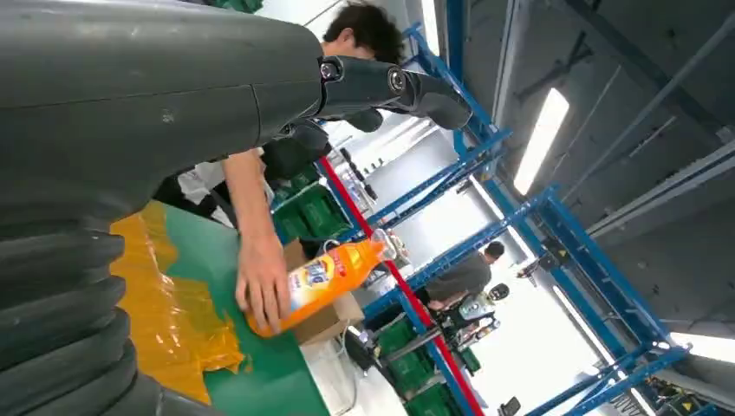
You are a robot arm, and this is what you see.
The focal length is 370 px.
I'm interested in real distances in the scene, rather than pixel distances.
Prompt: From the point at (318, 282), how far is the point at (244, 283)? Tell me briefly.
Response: Around 13.5cm, point to point.

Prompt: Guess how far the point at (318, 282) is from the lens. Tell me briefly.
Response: 66.5cm.

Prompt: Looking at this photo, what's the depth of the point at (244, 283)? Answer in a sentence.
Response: I'd estimate 67.1cm.

